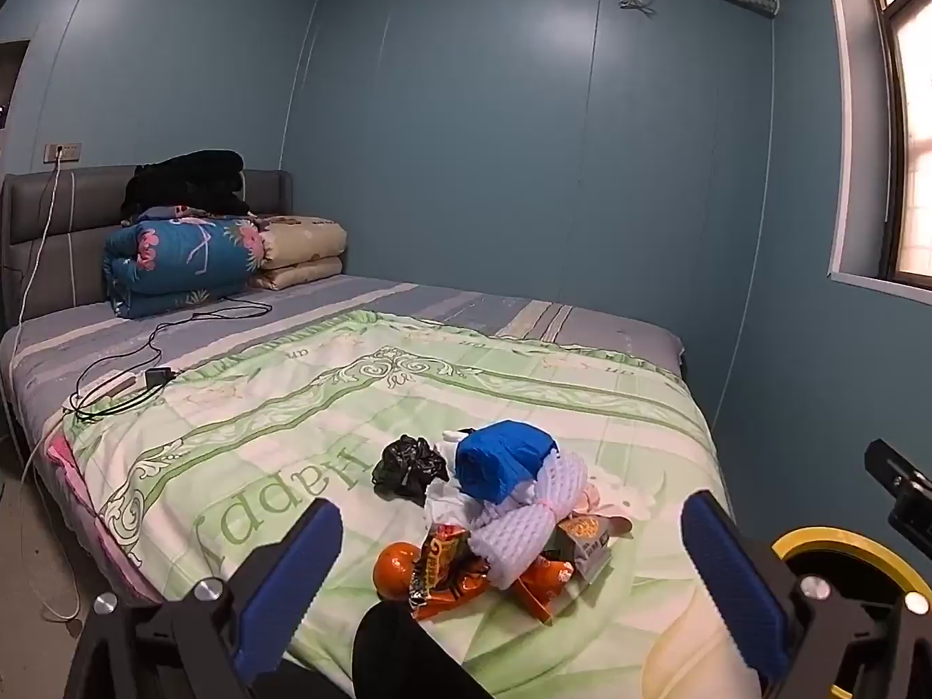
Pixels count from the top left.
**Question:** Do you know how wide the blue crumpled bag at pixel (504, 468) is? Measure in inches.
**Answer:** Looks like 2.5in.

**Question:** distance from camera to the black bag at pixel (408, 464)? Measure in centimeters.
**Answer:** Its depth is about 43.9cm.

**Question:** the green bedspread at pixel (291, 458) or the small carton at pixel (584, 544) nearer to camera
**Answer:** The small carton is nearer.

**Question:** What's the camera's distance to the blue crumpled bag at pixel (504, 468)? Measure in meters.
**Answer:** Estimated at 0.361m.

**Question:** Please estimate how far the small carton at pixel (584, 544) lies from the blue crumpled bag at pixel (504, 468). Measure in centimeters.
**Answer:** Roughly 9.7cm in a straight line.

